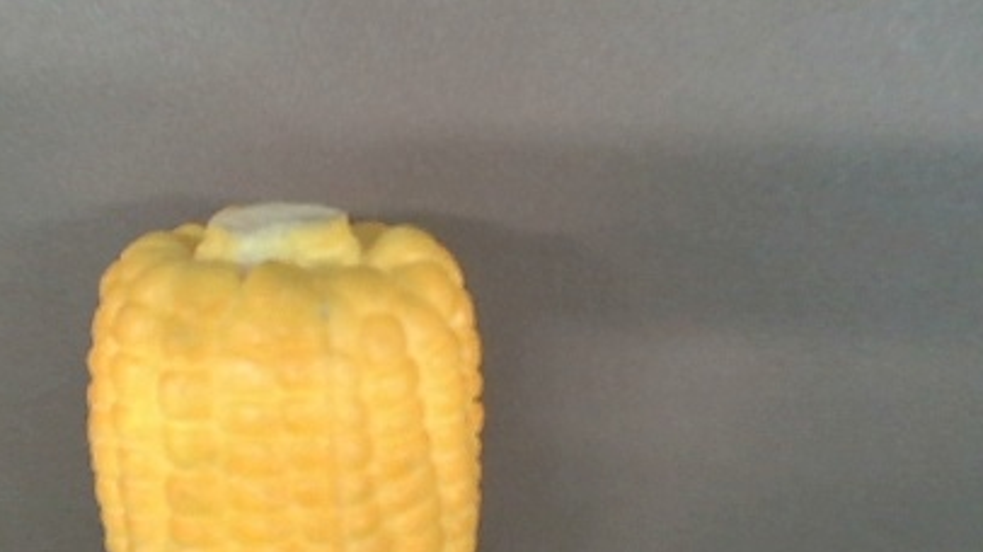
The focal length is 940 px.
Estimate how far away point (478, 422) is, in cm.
12.9
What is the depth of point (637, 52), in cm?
14.3
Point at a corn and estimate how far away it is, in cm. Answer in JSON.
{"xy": [284, 361], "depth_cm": 11.2}
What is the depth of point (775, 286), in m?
0.151
